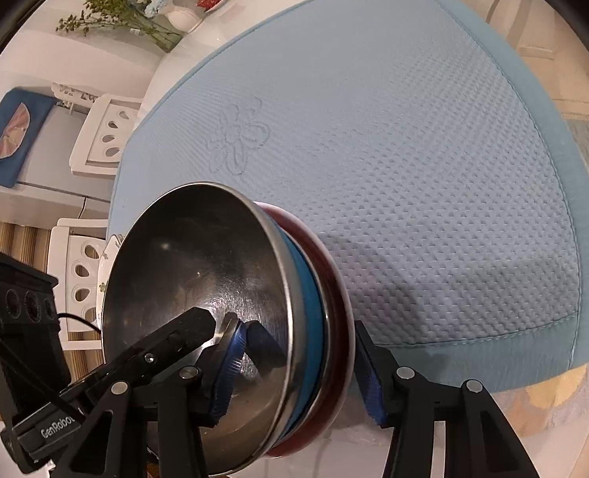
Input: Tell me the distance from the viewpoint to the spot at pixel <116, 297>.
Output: Around 130 millimetres
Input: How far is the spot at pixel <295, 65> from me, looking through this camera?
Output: Around 221 millimetres
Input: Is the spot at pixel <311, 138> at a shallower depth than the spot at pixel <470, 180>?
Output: No
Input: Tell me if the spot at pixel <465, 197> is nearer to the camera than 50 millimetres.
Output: No
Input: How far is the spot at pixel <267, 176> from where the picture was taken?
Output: Around 210 millimetres
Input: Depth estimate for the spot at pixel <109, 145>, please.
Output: Around 588 millimetres
